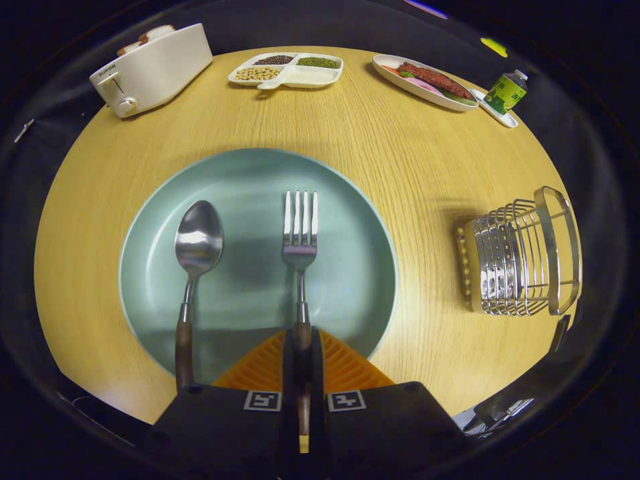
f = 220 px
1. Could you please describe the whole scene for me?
A wooden table holds a large pale green plate with a spoon and a fork, and a gripper reaches in from the bottom of the view. A shiny metal wire basket stands on the right. Along the far side are a white toaster with bread, a divided dish of beans or grains, an oval plate of food, and a small green container.
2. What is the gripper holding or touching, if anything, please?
The fork's handle
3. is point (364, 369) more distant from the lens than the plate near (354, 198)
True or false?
False
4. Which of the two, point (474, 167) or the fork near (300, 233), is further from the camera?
point (474, 167)
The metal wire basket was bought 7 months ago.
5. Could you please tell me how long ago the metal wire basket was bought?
7 months ago
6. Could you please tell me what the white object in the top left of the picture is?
A toaster
